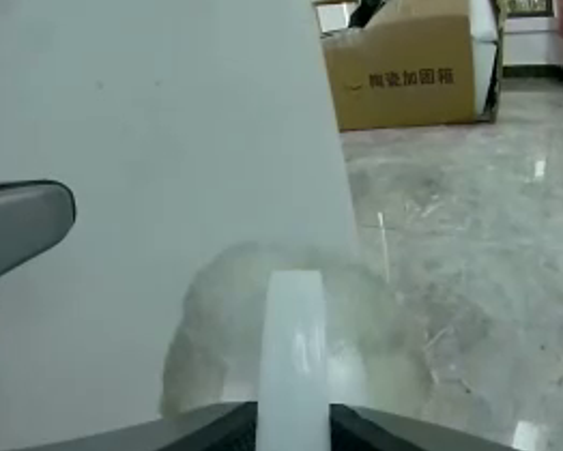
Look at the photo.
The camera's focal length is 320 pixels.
I'm trying to tell which is farther from the camera, the spot at pixel x=551, y=129 or the cardboard box at x=420, y=65.
(1) the spot at pixel x=551, y=129
(2) the cardboard box at x=420, y=65
(2)
For this image, determine the depth of the spot at pixel x=549, y=366.
(1) 301 mm
(2) 1273 mm
(3) 619 mm
(1)
Has the spot at pixel x=426, y=31 got more than 3000 mm of space between it and the camera?
(1) No
(2) Yes
(1)
